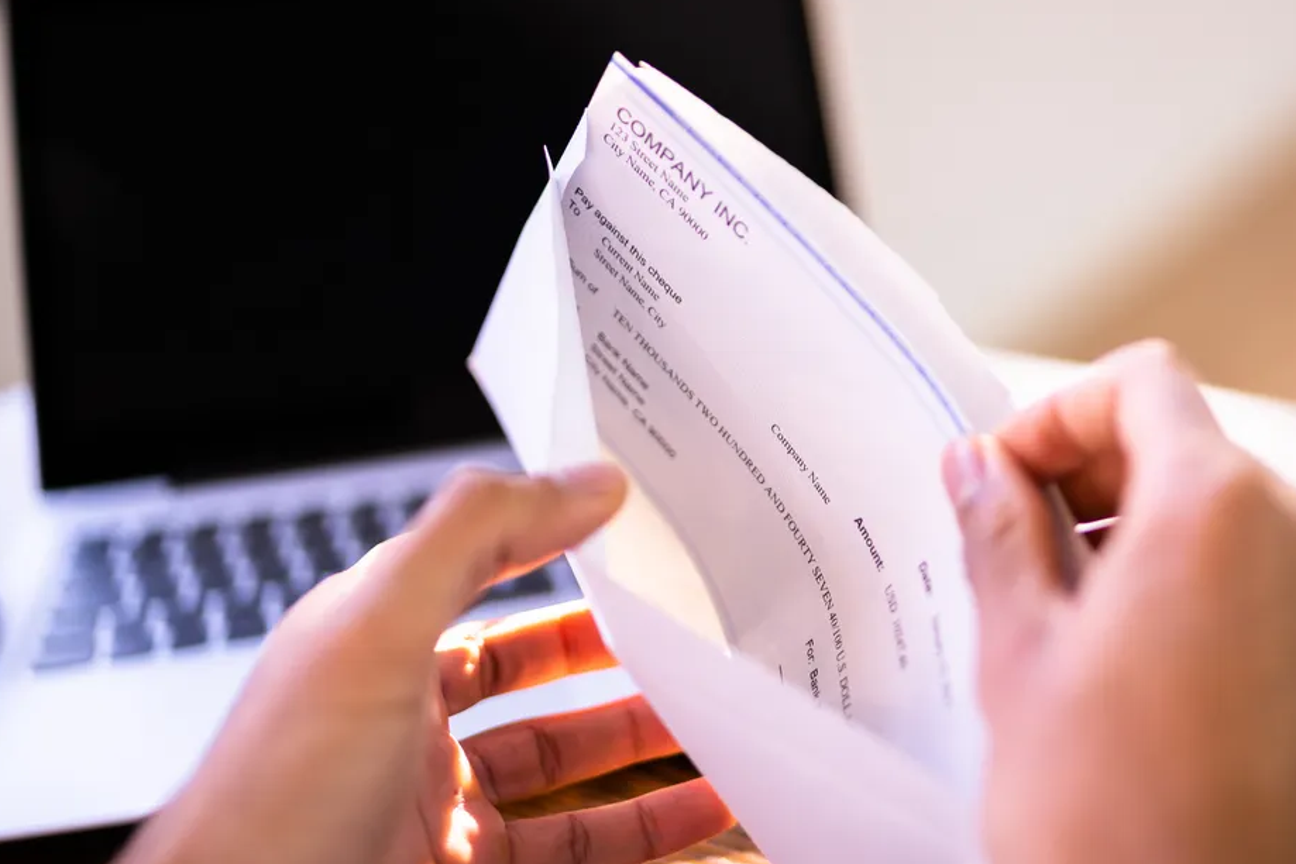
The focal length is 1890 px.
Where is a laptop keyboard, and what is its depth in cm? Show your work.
Location: (213, 581)
Edge pixels: (50, 616), (547, 571)
Size in the image = sqrt((547 - 50)^2 + (616 - 571)^2) = 499 px
Real size: about 18.0 cm
Depth = focal length * real size / size in the image = 1890 * 18.0 / 499 = 68.2 cm
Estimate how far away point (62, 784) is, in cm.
57.6
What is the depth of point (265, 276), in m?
0.754
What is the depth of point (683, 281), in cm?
46.6
